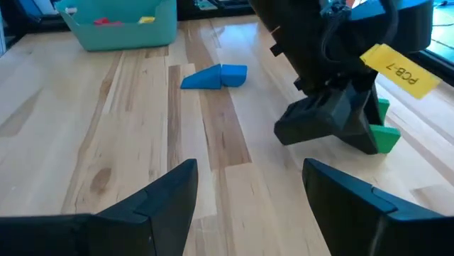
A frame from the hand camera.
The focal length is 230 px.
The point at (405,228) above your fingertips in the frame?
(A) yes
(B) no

B

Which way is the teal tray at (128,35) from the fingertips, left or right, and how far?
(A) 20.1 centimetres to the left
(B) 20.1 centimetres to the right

A

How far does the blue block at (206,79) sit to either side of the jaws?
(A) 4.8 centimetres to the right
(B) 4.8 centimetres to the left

B

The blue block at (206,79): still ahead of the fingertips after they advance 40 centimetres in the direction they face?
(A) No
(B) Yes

A

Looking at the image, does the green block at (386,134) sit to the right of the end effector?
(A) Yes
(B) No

A

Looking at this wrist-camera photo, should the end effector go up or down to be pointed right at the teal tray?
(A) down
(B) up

B

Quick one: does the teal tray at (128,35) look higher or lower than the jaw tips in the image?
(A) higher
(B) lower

A

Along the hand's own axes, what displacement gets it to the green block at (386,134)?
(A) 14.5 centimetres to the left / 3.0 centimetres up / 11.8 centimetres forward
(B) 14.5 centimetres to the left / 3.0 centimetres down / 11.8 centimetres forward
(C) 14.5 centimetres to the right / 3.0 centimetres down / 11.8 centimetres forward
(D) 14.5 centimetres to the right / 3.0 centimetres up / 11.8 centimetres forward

C

